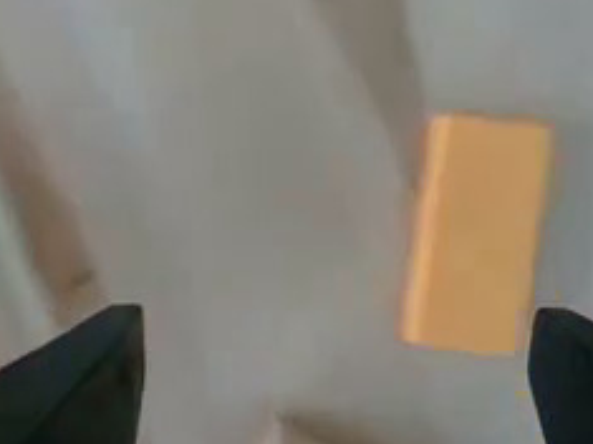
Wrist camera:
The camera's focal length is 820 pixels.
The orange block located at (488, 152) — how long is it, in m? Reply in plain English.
Around 0.058 m long.
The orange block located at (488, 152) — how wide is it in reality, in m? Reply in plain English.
roughly 0.031 m
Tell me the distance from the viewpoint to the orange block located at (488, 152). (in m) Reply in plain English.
Roughly 0.203 m.
